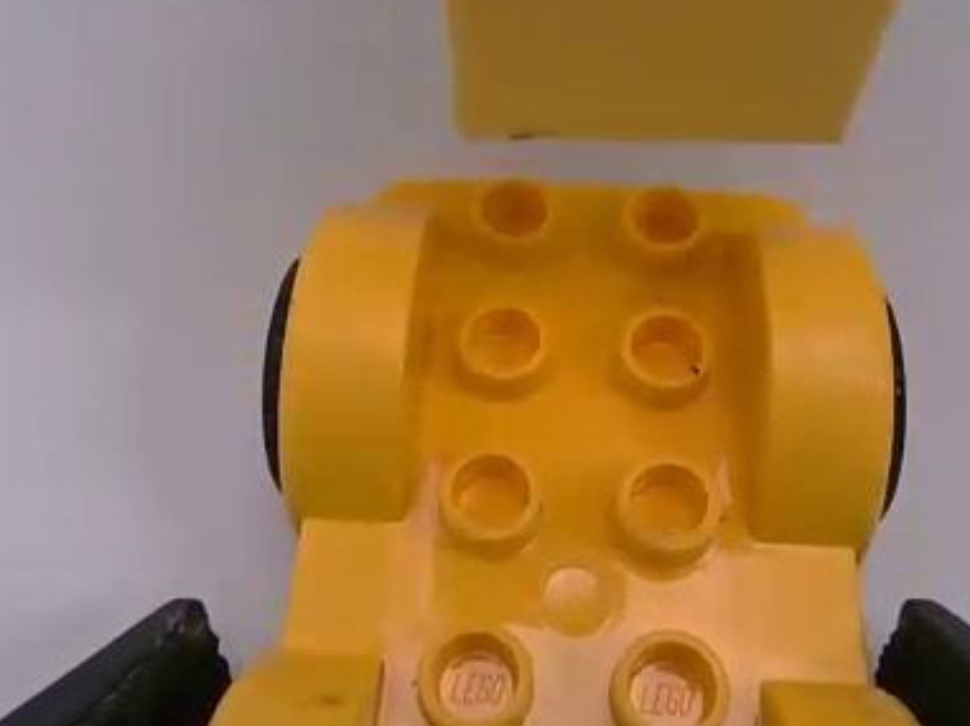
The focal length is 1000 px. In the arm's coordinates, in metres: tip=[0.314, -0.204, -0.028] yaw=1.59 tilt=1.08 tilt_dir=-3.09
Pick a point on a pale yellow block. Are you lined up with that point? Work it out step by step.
Pale yellow block: at (660, 47)
Spot straight below the gripper: (546, 657)
Error right in the image: about 0.011 m
Error up in the image: about 0.031 m
Image right, in the arm's axes = (cos(yaw), sin(yaw)) = (cos(1.59), sin(1.59)) = (-0.019, 1.000)
Image up, in the arm's axes = (-sin(yaw), cos(yaw)) = (-1.000, -0.019)
Move = error right * image right + error up * image up = 0.011 * (-0.019, 1.000) + 0.031 * (-1.000, -0.019) = (-0.031, 0.010) m
New position = tip + move = (0.314, -0.204) + (-0.031, 0.010) = (0.283, -0.194) m
Length of the move = sqrt((-0.031)^2 + 0.010^2) = 0.033 m
Lined up (within 0.02 m)? 0.033 >= 0.02, so no
